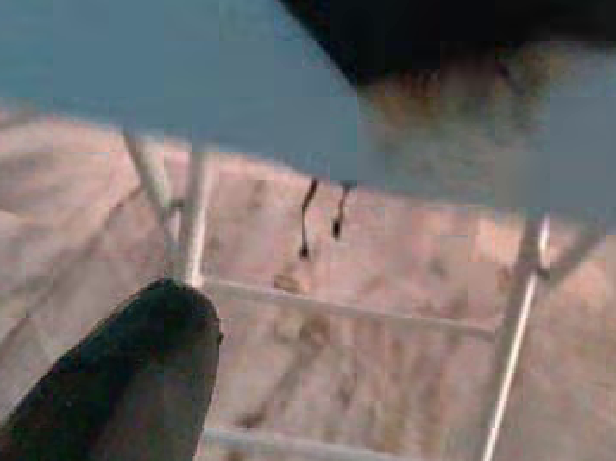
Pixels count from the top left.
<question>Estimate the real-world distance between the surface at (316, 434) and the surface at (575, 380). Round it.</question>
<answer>0.40 m</answer>
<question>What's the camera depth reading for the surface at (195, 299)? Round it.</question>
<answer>0.10 m</answer>
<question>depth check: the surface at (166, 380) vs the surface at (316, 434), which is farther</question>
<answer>The surface at (316, 434)</answer>
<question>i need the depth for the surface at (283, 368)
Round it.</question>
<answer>0.95 m</answer>
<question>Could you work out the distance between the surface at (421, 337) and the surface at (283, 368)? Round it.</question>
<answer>0.21 m</answer>
